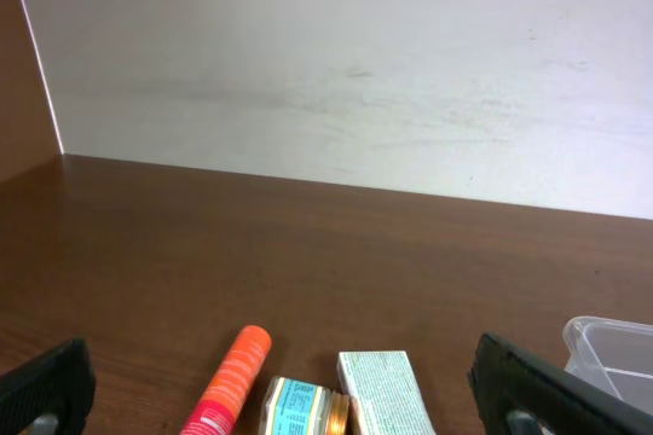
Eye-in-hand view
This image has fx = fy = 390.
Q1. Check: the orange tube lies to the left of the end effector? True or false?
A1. True.

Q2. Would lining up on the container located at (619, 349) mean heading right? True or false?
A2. True.

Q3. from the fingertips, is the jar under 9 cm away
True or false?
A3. False.

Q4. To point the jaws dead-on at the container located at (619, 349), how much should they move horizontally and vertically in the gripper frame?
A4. 23.7 cm right and 13.3 cm down.

